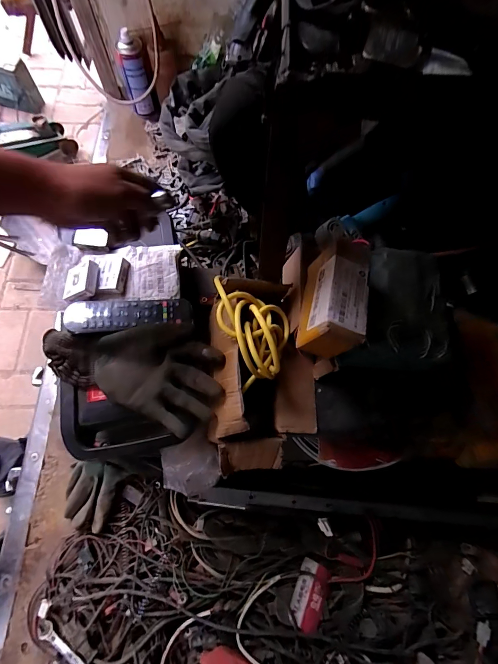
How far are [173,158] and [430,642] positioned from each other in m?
1.083

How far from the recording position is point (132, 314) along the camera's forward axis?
432 millimetres

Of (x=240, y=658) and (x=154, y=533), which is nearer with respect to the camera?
(x=240, y=658)

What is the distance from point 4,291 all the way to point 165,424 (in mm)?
980

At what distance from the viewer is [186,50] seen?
31.26 inches

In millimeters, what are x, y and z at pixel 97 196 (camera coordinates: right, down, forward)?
(-142, -128, 316)

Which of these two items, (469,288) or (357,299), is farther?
(469,288)

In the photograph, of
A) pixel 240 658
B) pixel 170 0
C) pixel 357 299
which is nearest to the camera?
pixel 357 299

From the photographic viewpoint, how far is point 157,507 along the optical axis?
0.590 metres

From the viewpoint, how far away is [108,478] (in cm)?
58.7

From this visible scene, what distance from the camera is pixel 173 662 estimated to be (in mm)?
514

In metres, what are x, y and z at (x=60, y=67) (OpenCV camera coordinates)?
(-0.750, -1.052, 1.334)

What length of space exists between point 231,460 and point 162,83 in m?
0.872

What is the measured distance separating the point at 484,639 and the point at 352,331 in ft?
1.917

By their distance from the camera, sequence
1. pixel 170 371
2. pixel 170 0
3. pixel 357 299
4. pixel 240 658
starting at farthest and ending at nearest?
1. pixel 170 0
2. pixel 240 658
3. pixel 170 371
4. pixel 357 299

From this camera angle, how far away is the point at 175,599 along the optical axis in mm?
530

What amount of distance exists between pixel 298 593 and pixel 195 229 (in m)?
0.696

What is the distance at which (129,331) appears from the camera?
0.416 m

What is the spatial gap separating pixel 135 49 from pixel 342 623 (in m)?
1.208

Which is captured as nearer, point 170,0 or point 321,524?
point 321,524

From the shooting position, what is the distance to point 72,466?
618 mm

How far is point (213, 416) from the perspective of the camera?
0.384 m

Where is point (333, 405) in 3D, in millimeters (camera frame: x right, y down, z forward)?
(108, 93, 428)
